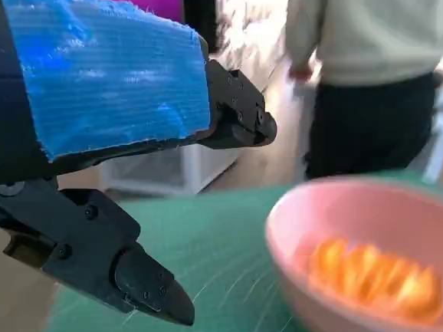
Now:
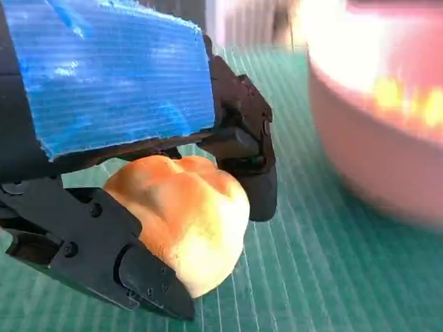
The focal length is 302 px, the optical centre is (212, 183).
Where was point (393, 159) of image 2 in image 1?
[338, 329]
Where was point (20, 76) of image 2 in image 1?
on the gripper
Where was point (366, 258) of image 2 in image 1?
out of view
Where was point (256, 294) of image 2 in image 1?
out of view
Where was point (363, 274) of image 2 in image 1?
out of view
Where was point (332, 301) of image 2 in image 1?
out of view
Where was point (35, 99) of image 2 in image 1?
on the gripper
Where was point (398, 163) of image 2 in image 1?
out of view
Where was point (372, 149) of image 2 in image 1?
[323, 320]
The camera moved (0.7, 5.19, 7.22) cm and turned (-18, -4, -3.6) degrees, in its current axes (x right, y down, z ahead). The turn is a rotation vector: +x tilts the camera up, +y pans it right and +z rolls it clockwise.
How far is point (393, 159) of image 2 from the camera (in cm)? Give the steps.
Same point in image 1: (338, 329)
Lens distortion: small
Without the rotation = (338, 329) rotated by (18, 4, 3.6) degrees = (344, 234)
Disparity in y = 234 - 159 = 75 px
Pixels from centre = 234 - 183 = 51 px
Depth = (focal length * move down - pixels from centre * move ahead) / disparity = (302 * 5.19 - 51 * 7.22) / 75 = (1567.38 - 368.22) / 75 = 1199.16 / 75 = 16.0 cm
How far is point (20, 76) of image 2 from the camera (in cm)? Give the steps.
Same point in image 1: it moves with the camera, so can't triangulate
Estimated depth ≈ 5.0 cm
